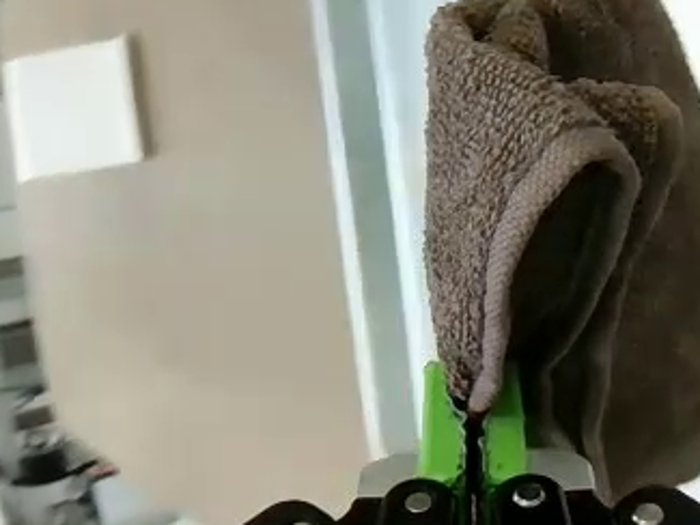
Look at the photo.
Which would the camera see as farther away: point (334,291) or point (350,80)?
Point (334,291) is the more distant one.
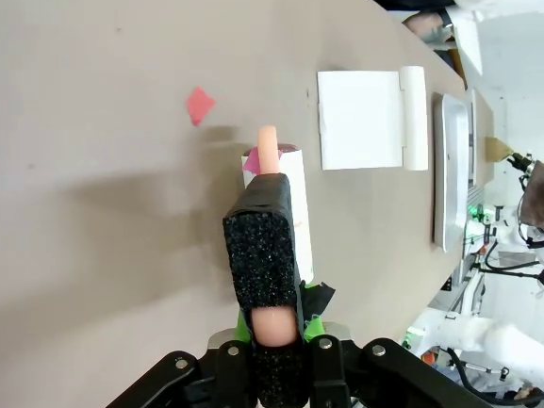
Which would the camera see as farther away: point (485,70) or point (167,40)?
Point (485,70) is the more distant one.
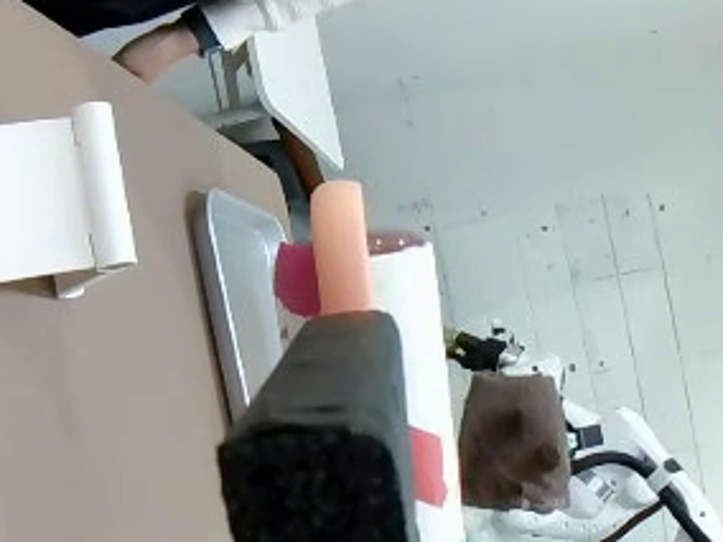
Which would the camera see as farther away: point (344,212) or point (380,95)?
Point (380,95) is the more distant one.
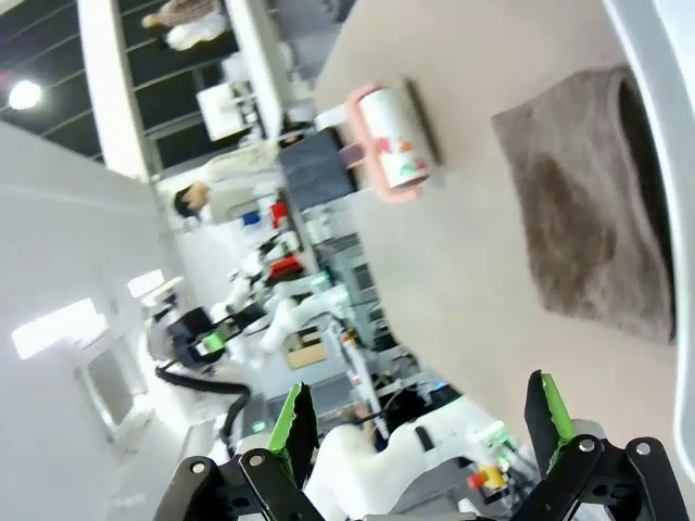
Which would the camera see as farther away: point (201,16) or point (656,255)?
Point (201,16) is the more distant one.
